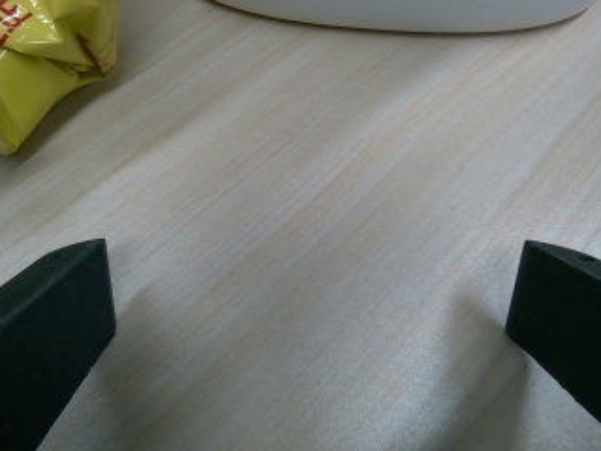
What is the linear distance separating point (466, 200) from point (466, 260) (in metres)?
0.019

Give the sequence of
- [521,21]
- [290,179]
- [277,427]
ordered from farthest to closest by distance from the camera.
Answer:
[521,21], [290,179], [277,427]

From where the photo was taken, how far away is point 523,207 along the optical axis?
118mm

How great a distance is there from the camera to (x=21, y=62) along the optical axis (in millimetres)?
98

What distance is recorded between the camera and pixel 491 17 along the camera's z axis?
0.461 feet

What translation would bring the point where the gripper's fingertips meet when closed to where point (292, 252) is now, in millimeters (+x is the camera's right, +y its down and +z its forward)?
(-5, 0, -7)

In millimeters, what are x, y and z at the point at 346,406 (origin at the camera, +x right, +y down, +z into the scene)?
(10, 41, 92)

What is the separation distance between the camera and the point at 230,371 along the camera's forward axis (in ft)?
0.307

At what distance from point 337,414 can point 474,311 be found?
0.042m

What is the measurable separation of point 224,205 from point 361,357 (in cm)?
5.3

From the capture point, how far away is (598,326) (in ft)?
0.226

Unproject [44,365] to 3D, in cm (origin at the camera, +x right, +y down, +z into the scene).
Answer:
(-3.9, 2.1, 6.0)

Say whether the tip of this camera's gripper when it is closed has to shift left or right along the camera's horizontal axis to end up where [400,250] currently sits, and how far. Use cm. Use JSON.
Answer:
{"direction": "right", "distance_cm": 2.4}

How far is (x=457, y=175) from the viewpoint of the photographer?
0.121 metres

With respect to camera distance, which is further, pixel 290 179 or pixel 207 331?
pixel 290 179

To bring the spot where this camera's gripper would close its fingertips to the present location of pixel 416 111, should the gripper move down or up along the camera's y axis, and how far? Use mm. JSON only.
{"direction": "up", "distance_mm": 43}

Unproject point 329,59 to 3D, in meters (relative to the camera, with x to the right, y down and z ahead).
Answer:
(0.010, -0.056, 0.139)

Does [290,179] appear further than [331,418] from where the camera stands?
Yes

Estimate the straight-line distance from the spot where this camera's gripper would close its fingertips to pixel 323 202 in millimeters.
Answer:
15

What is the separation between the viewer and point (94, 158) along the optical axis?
11.6cm

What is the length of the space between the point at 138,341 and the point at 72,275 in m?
0.034

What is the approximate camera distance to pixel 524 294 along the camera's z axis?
0.085m

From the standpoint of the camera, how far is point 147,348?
9.4 centimetres

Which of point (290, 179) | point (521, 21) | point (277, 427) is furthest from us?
point (521, 21)

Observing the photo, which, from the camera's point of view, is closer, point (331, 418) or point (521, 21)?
point (331, 418)

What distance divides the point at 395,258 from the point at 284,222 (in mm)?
31

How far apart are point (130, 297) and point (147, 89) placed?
6.9cm
